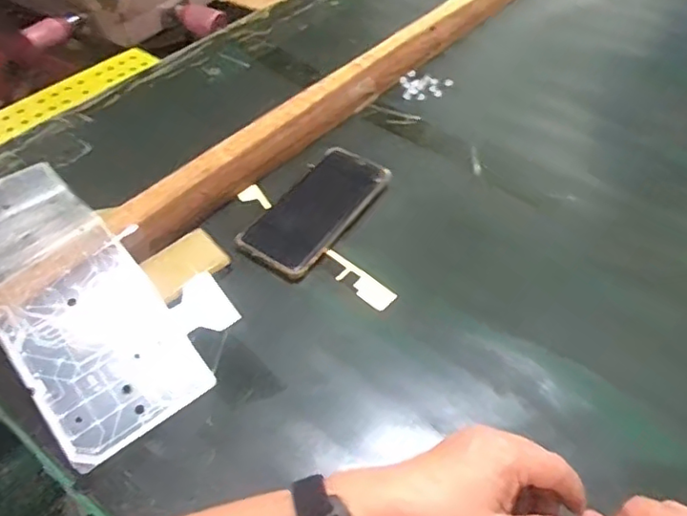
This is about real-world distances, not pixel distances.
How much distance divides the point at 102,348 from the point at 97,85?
1.477 feet

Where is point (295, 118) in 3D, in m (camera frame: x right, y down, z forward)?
(-0.052, -0.152, 0.632)

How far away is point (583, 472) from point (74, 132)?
611mm

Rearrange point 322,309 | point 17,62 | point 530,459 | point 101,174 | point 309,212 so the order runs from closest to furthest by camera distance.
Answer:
1. point 530,459
2. point 322,309
3. point 309,212
4. point 101,174
5. point 17,62

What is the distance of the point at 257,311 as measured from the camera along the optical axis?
0.505 m

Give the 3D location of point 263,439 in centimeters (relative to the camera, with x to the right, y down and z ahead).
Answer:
(-5.8, 13.2, 44.2)

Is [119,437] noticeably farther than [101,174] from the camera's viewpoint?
No

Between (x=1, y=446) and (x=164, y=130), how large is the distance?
0.794 m

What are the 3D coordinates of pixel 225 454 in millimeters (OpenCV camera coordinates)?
(-84, 140, 432)

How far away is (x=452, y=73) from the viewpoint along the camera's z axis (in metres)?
0.751

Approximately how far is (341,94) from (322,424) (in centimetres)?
38.5

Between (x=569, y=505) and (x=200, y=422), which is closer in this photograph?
(x=569, y=505)

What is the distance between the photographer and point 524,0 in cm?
90.4

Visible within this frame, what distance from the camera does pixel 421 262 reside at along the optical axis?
21.27 inches

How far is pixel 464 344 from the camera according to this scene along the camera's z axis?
50.3cm

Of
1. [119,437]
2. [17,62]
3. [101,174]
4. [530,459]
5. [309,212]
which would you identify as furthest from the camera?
[17,62]

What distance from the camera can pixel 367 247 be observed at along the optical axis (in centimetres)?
55.0

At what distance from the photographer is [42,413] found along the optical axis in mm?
434

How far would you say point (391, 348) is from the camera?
0.494m

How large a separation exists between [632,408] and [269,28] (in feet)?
2.169

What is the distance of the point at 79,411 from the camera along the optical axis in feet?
1.442

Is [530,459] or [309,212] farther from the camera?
[309,212]

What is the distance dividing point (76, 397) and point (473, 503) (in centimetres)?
29.2
